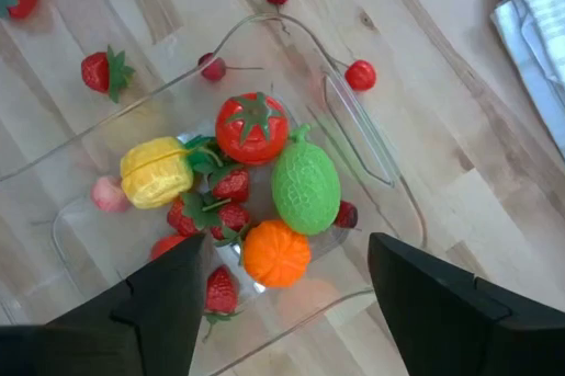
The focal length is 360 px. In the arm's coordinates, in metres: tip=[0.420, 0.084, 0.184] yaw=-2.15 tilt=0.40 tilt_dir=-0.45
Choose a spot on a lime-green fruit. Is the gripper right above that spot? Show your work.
Lime-green fruit: at (305, 182)
Spot straight below the gripper: (289, 220)
Offset right in the image ≈ 0.011 m
Offset up in the image ≈ 0.027 m
Image right, in the arm's axes = (cos(yaw), sin(yaw)) = (cos(-2.15), sin(-2.15)) = (-0.547, -0.837)
Image up, in the arm's axes = (-sin(yaw), cos(yaw)) = (0.837, -0.547)
Move = offset right × image right + offset up × image up = 0.011 × (-0.547, -0.837) + 0.027 × (0.837, -0.547) = (0.017, -0.024) m
New position = tip + move = (0.420, 0.084) + (0.017, -0.024) = (0.437, 0.060) m
Length of the move = √(0.017² + (-0.024)²) = 0.029 m
Lined up (within 0.02 m)? 0.029 ≥ 0.02, so no
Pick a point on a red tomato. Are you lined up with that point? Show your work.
Red tomato: at (251, 118)
Spot straight below the gripper: (289, 220)
Offset right in the image ≈ -0.026 m
Offset up in the image ≈ 0.071 m
Image right, in the arm's axes = (cos(yaw), sin(yaw)) = (cos(-2.15), sin(-2.15)) = (-0.547, -0.837)
Image up, in the arm's axes = (-sin(yaw), cos(yaw)) = (0.837, -0.547)
Move = offset right × image right + offset up × image up = -0.026 × (-0.547, -0.837) + 0.071 × (0.837, -0.547) = (0.074, -0.017) m
New position = tip + move = (0.420, 0.084) + (0.074, -0.017) = (0.494, 0.067) m
Length of the move = √(0.074² + (-0.017)²) = 0.076 m
Lined up (within 0.02 m)? 0.076 ≥ 0.02, so no
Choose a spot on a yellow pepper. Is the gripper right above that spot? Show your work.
Yellow pepper: at (154, 167)
Spot straight below the gripper: (289, 220)
Offset right in the image ≈ -0.098 m
Offset up in the image ≈ 0.038 m
Image right, in the arm's axes = (cos(yaw), sin(yaw)) = (cos(-2.15), sin(-2.15)) = (-0.547, -0.837)
Image up, in the arm's axes = (-sin(yaw), cos(yaw)) = (0.837, -0.547)
Move = offset right × image right + offset up × image up = -0.098 × (-0.547, -0.837) + 0.038 × (0.837, -0.547) = (0.085, 0.061) m
New position = tip + move = (0.420, 0.084) + (0.085, 0.061) = (0.505, 0.145) m
Length of the move = √(0.085² + 0.061²) = 0.105 m
Lined up (within 0.02 m)? 0.105 ≥ 0.02, so no
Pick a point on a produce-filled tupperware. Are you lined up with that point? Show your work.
Produce-filled tupperware: at (25, 252)
Spot straight below the gripper: (289, 220)
Offset right in the image ≈ -0.221 m
Offset up in the image ≈ -0.030 m
Image right, in the arm's axes = (cos(yaw), sin(yaw)) = (cos(-2.15), sin(-2.15)) = (-0.547, -0.837)
Image up, in the arm's axes = (-sin(yaw), cos(yaw)) = (0.837, -0.547)
Move = offset right × image right + offset up × image up = -0.221 × (-0.547, -0.837) + (-0.030) × (0.837, -0.547) = (0.096, 0.201) m
New position = tip + move = (0.420, 0.084) + (0.096, 0.201) = (0.516, 0.285) m
Length of the move = √(0.096² + 0.201²) = 0.223 m
Lined up (within 0.02 m)? 0.223 ≥ 0.02, so no
